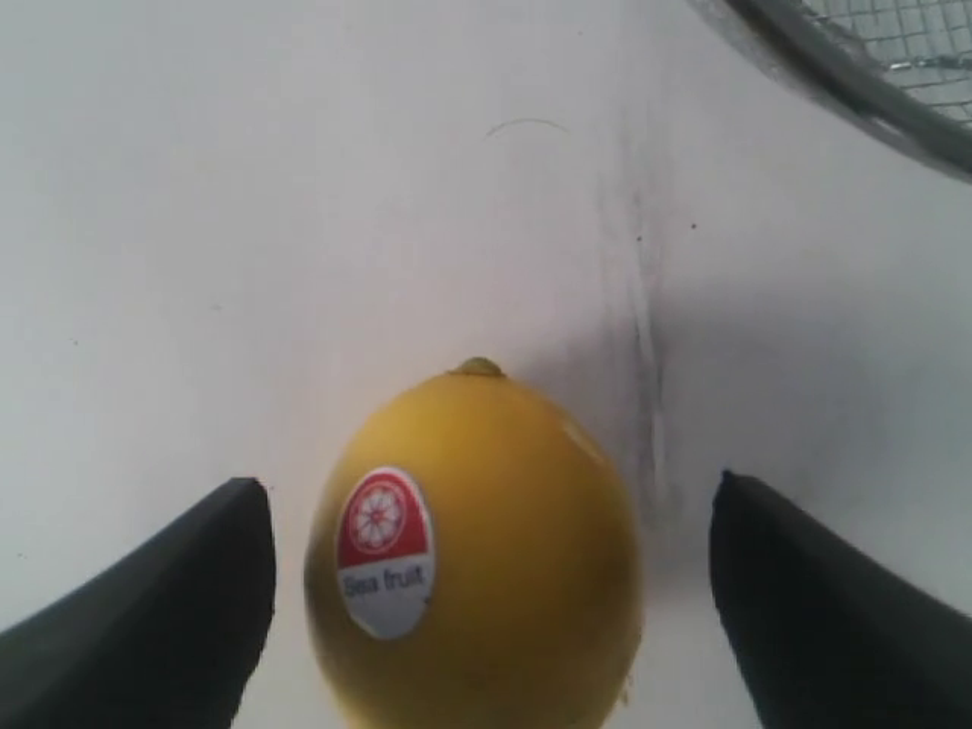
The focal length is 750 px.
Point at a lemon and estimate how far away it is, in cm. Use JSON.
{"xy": [474, 570], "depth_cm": 10.6}
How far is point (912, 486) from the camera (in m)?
0.182
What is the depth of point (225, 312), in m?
0.154
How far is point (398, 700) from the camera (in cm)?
10.6
